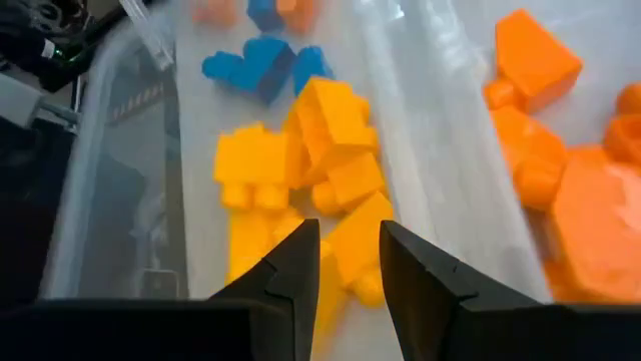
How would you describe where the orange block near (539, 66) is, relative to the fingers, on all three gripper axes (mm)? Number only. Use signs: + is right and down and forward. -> 136, -50, 132
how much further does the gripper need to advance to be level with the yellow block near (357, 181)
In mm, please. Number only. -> 125
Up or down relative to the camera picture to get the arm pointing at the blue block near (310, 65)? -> up
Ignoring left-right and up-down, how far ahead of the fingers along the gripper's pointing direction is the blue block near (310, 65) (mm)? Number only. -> 231
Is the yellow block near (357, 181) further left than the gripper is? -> no
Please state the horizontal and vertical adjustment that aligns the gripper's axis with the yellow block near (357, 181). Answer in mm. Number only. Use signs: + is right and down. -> 16, 29
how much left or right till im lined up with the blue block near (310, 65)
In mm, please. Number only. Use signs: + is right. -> -19
